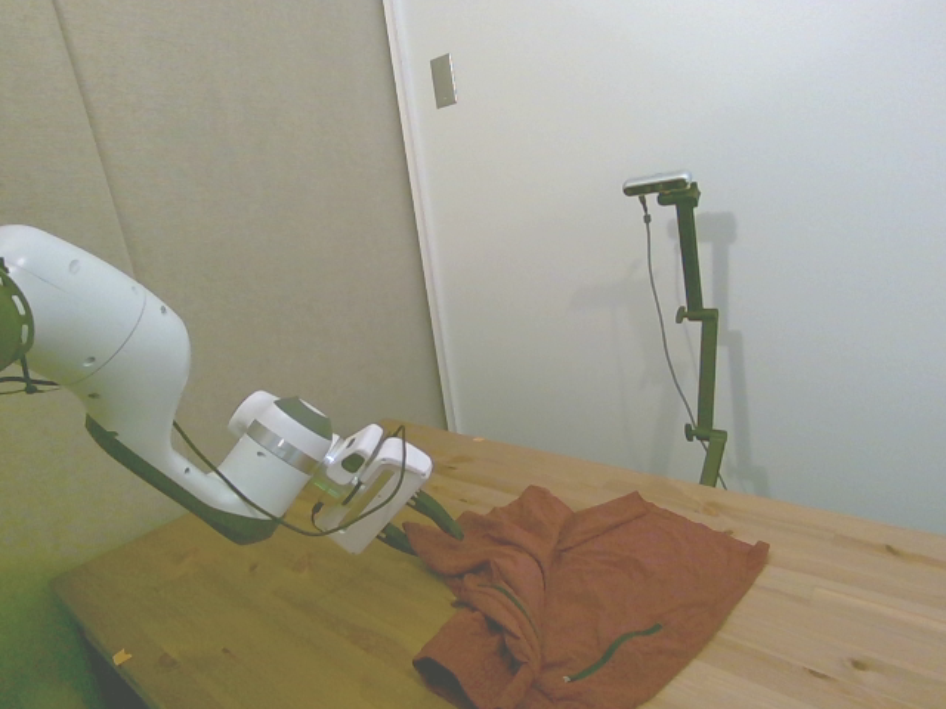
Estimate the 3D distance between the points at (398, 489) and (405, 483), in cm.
1.6
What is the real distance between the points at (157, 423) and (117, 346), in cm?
9.4
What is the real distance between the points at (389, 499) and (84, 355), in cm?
43.2
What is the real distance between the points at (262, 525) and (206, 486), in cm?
8.4
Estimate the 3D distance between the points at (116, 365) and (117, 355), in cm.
1.0
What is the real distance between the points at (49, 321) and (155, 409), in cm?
12.5
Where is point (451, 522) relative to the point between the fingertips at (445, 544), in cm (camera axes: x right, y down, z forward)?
0.9, -3.8, -1.9
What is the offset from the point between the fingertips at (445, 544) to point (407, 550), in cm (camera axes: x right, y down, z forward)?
-5.6, 0.9, 0.0
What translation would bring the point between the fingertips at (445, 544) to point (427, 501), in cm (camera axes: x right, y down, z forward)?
-2.3, -7.0, -3.1
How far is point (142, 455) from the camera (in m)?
0.557
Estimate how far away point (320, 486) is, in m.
0.773
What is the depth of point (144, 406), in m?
0.530
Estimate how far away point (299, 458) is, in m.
0.682
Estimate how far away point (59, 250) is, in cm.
46.0
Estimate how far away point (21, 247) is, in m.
0.438
